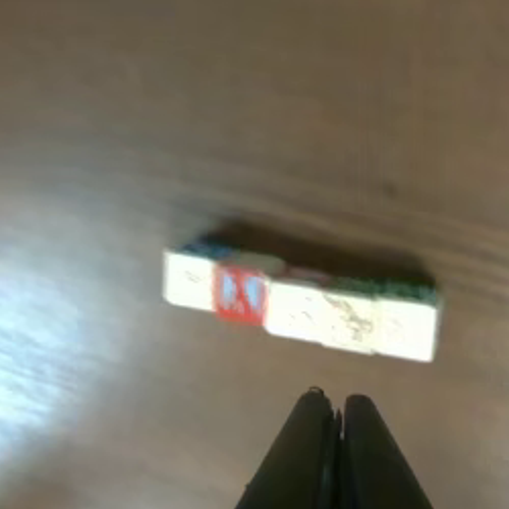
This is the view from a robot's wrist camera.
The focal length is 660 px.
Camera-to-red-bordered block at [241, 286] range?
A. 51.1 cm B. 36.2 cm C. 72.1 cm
B. 36.2 cm
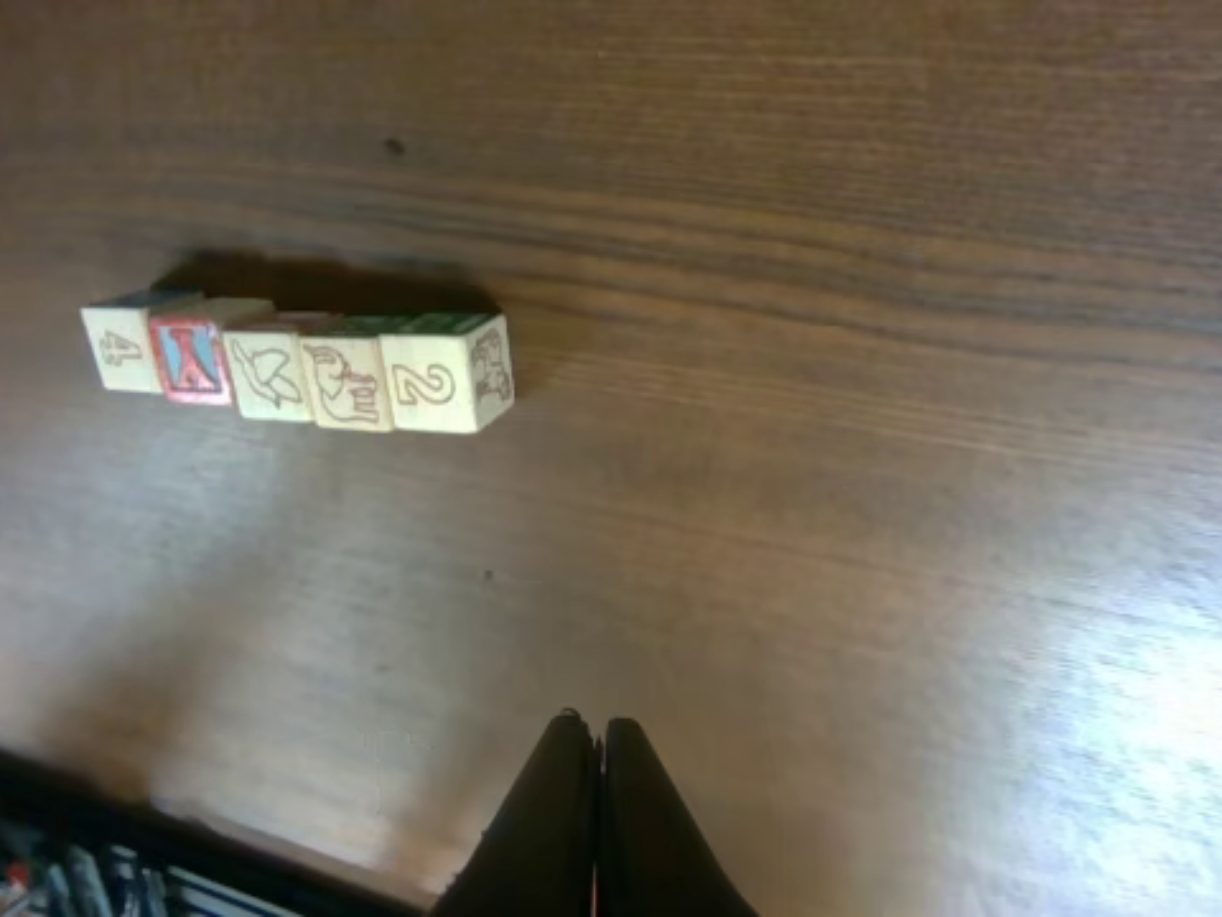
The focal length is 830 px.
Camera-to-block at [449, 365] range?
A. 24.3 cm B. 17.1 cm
A. 24.3 cm
